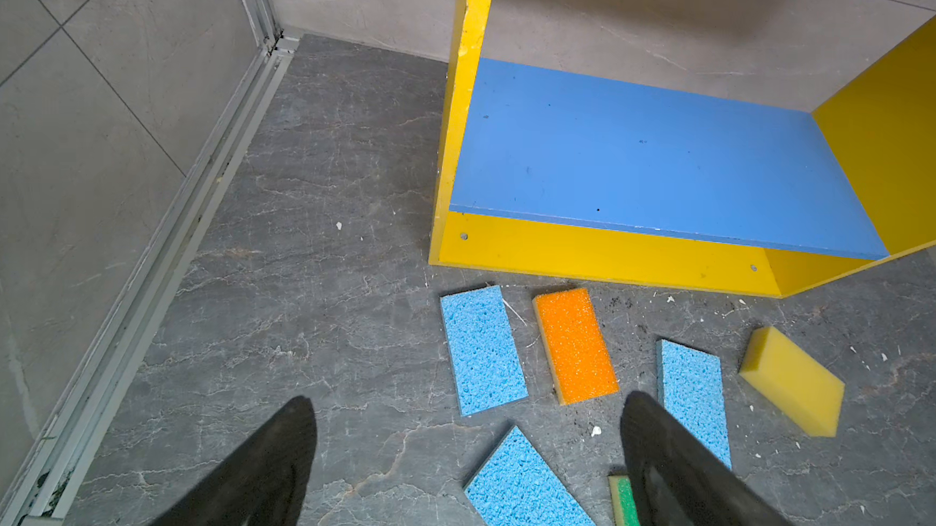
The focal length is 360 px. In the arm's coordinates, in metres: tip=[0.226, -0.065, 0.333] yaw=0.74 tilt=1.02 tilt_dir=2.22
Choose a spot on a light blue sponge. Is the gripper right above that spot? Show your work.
Light blue sponge: at (691, 398)
Where the gripper would land: (417, 444)
Offset right in the image ≈ 0.313 m
Offset up in the image ≈ 0.040 m
Image right, in the arm's axes = (cos(yaw), sin(yaw)) = (cos(0.74), sin(0.74)) = (0.738, 0.674)
Image up, in the arm's axes = (-sin(yaw), cos(yaw)) = (-0.674, 0.738)
Move = offset right × image right + offset up × image up = 0.313 × (0.738, 0.674) + 0.040 × (-0.674, 0.738) = (0.204, 0.240) m
New position = tip + move = (0.226, -0.065) + (0.204, 0.240) = (0.430, 0.175) m
Distance to move = √(0.204² + 0.240²) = 0.315 m
Lined up (within 0.02 m)? 0.315 ≥ 0.02, so no
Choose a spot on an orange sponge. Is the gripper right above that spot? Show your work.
Orange sponge: at (573, 340)
Where the gripper would land: (417, 444)
Offset right in the image ≈ 0.173 m
Offset up in the image ≈ 0.096 m
Image right, in the arm's axes = (cos(yaw), sin(yaw)) = (cos(0.74), sin(0.74)) = (0.738, 0.674)
Image up, in the arm's axes = (-sin(yaw), cos(yaw)) = (-0.674, 0.738)
Move = offset right × image right + offset up × image up = 0.173 × (0.738, 0.674) + 0.096 × (-0.674, 0.738) = (0.063, 0.187) m
New position = tip + move = (0.226, -0.065) + (0.063, 0.187) = (0.289, 0.122) m
Distance to move = √(0.063² + 0.187²) = 0.197 m
Lined up (within 0.02 m)? 0.197 ≥ 0.02, so no
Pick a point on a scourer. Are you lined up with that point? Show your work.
Scourer: at (627, 523)
Where the gripper would land: (417, 444)
Offset right in the image ≈ 0.205 m
Offset up in the image ≈ -0.063 m
Image right, in the arm's axes = (cos(yaw), sin(yaw)) = (cos(0.74), sin(0.74)) = (0.738, 0.674)
Image up, in the arm's axes = (-sin(yaw), cos(yaw)) = (-0.674, 0.738)
Move = offset right × image right + offset up × image up = 0.205 × (0.738, 0.674) + (-0.063) × (-0.674, 0.738) = (0.194, 0.092) m
New position = tip + move = (0.226, -0.065) + (0.194, 0.092) = (0.420, 0.027) m
Distance to move = √(0.194² + 0.092²) = 0.215 m
Lined up (within 0.02 m)? 0.215 ≥ 0.02, so no
